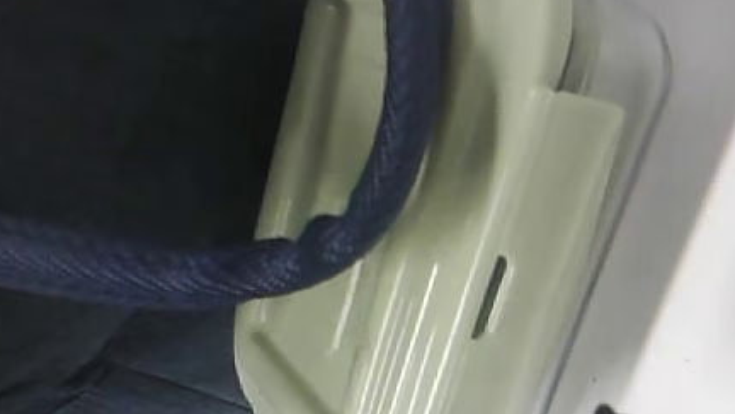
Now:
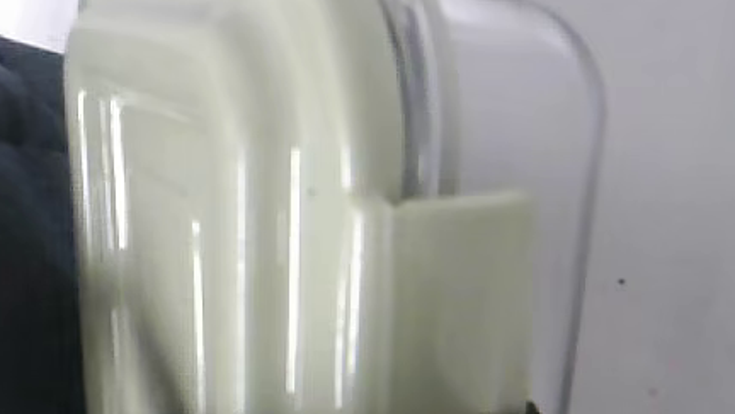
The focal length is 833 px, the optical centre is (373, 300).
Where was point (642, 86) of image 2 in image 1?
out of view
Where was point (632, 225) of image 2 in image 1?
out of view
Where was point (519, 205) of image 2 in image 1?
moved
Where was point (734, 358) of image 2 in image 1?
out of view
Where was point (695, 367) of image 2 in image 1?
out of view
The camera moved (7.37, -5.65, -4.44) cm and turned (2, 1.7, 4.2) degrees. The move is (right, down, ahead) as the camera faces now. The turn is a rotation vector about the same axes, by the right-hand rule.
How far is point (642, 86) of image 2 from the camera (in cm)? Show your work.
Match in image 1: out of view, so can't triangulate
Depth ≈ 15.9 cm
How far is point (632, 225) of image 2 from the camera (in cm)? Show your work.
Match in image 1: out of view, so can't triangulate
Depth ≈ 16.0 cm
